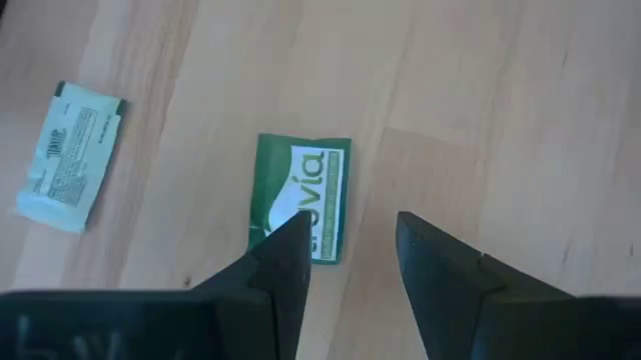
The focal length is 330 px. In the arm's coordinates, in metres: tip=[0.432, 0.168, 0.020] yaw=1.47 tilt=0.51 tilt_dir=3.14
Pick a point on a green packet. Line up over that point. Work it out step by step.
Green packet: at (299, 195)
Spot straight below the gripper: (351, 231)
Offset right in the picture ≈ -0.021 m
Offset up in the picture ≈ 0.015 m
Picture right, in the arm's axes = (cos(yaw), sin(yaw)) = (cos(1.47), sin(1.47)) = (0.101, 0.995)
Picture up, in the arm's axes = (-sin(yaw), cos(yaw)) = (-0.995, 0.101)
Move = offset right · picture right + offset up · picture up = -0.021 · (0.101, 0.995) + 0.015 · (-0.995, 0.101) = (-0.017, -0.019) m
Goal = tip + move = (0.432, 0.168) + (-0.017, -0.019) = (0.415, 0.149) m
Length of the move = √((-0.017)² + (-0.019)²) = 0.025 m
Already lined up (within 0.02 m)? 0.025 ≥ 0.02, so no
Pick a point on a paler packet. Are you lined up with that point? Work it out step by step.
Paler packet: at (69, 159)
Spot straight below the gripper: (351, 231)
Offset right in the picture ≈ -0.124 m
Offset up in the picture ≈ 0.032 m
Picture right, in the arm's axes = (cos(yaw), sin(yaw)) = (cos(1.47), sin(1.47)) = (0.101, 0.995)
Picture up, in the arm's axes = (-sin(yaw), cos(yaw)) = (-0.995, 0.101)
Move = offset right · picture right + offset up · picture up = -0.124 · (0.101, 0.995) + 0.032 · (-0.995, 0.101) = (-0.044, -0.120) m
Goal = tip + move = (0.432, 0.168) + (-0.044, -0.120) = (0.388, 0.048) m
Length of the move = √((-0.044)² + (-0.120)²) = 0.128 m
Lined up (within 0.02 m)? 0.128 ≥ 0.02, so no
